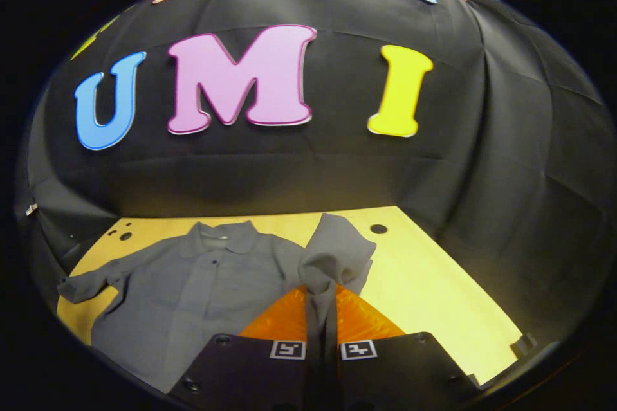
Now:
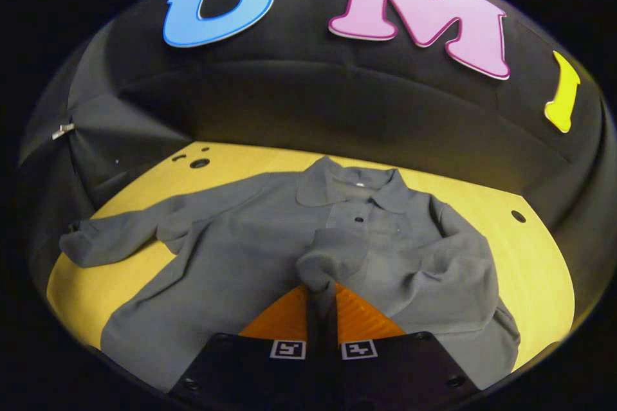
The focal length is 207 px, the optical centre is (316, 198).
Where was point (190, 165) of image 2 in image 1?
[120, 238]
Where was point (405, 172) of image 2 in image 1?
[265, 219]
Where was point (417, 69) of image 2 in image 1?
[234, 142]
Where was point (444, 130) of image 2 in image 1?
[276, 180]
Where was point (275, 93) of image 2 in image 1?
[155, 181]
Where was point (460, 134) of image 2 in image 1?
[293, 179]
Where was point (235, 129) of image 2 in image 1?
[142, 207]
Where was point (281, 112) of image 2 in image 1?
[164, 193]
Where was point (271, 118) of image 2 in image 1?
[160, 197]
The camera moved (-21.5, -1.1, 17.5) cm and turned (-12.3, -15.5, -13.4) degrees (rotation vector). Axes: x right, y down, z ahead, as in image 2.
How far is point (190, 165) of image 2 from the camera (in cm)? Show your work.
Same point in image 1: (120, 238)
Lens distortion: too large to triangulate
Depth ≈ 46.4 cm
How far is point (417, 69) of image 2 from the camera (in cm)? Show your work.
Same point in image 1: (234, 142)
Lens distortion: too large to triangulate
Depth ≈ 28.0 cm
